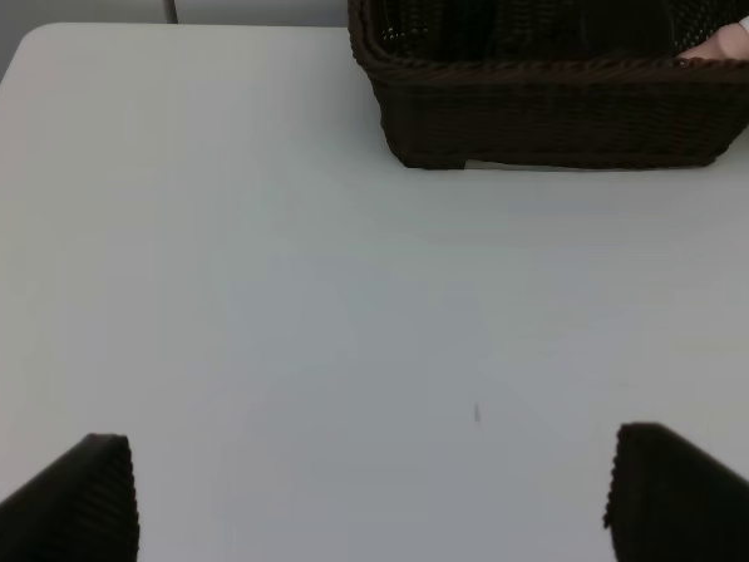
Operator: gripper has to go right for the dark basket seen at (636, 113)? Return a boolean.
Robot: true
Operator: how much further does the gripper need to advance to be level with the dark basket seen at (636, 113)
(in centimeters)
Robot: Around 38.1 centimeters to go.
